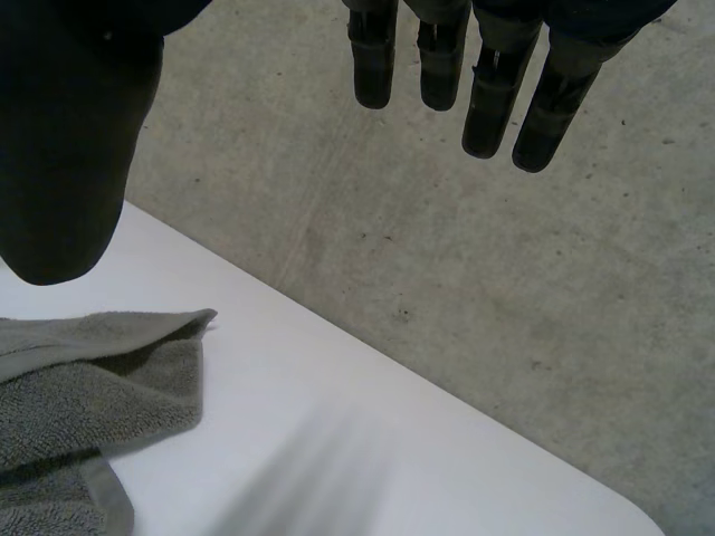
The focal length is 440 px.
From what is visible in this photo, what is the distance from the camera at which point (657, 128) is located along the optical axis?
544 mm

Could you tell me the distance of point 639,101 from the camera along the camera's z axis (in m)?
0.55

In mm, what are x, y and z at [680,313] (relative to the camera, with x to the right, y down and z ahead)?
(425, 63, 565)

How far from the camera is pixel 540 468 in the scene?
58.0 centimetres

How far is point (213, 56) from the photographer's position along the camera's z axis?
713 millimetres

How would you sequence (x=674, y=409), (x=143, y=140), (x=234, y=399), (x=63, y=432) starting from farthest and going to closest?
1. (x=143, y=140)
2. (x=674, y=409)
3. (x=234, y=399)
4. (x=63, y=432)

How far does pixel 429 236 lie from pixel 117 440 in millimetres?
471

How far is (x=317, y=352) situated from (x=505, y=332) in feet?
0.89

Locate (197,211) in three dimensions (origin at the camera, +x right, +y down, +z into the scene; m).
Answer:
(-0.272, -0.092, 0.766)

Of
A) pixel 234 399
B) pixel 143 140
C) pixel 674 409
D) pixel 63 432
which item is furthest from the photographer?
pixel 143 140

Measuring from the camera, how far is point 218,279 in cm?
67.5

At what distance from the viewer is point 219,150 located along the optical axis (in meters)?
0.74

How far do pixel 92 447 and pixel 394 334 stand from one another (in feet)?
1.50

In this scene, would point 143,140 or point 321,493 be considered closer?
point 321,493

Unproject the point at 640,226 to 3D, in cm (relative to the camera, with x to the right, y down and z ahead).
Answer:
(37.2, -5.0, 56.5)

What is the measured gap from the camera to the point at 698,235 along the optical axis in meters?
0.55

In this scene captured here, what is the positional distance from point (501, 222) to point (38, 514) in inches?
22.45

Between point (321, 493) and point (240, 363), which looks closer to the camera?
point (321, 493)

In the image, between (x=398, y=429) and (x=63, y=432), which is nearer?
(x=63, y=432)

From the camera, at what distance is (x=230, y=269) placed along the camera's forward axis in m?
0.73

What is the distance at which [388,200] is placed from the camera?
66.2 centimetres

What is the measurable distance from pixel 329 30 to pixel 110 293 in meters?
0.47

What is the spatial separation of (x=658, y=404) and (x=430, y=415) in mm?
311
